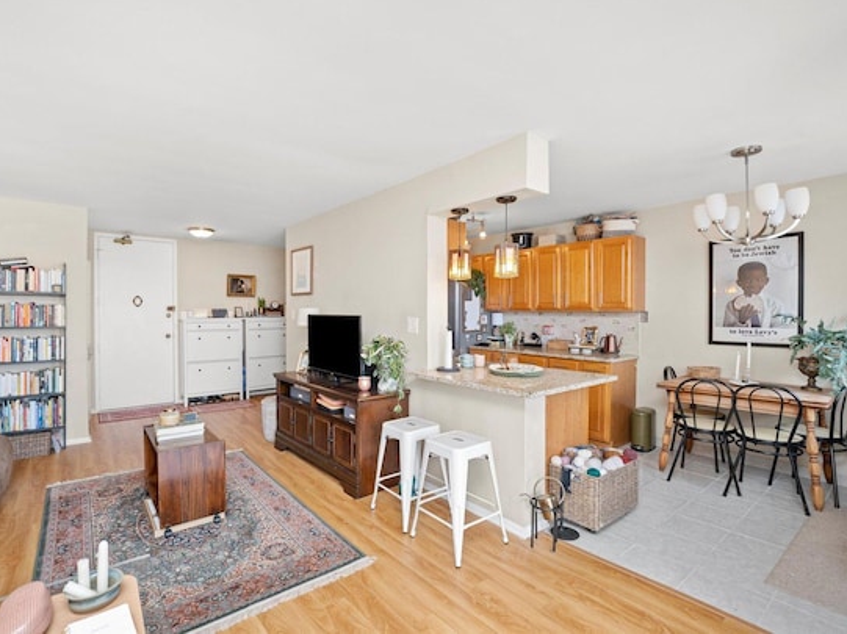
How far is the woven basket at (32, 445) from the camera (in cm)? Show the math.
Edge pixels: (11, 447), (51, 443)
Real size: about 36.4 cm
Size in pixels = sqrt((51 - 11)^2 + (447 - 443)^2) = 40 px
Focal length: about 460 px
Depth = focal length * real size / size in pixels = 460 * 36.4 / 40 = 418.6 cm
